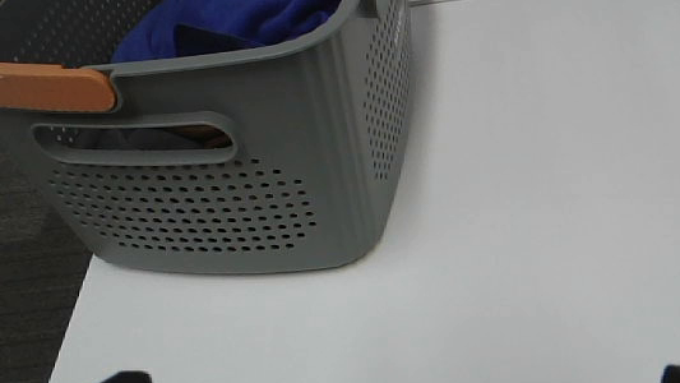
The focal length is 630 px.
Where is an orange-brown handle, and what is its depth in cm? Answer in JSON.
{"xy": [58, 87], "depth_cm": 32.2}
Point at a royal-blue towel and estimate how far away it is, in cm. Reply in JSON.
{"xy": [249, 7], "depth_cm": 55.3}
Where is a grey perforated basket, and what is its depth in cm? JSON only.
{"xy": [254, 201], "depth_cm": 39.7}
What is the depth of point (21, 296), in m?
1.370
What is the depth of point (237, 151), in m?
0.361
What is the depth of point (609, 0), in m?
0.659
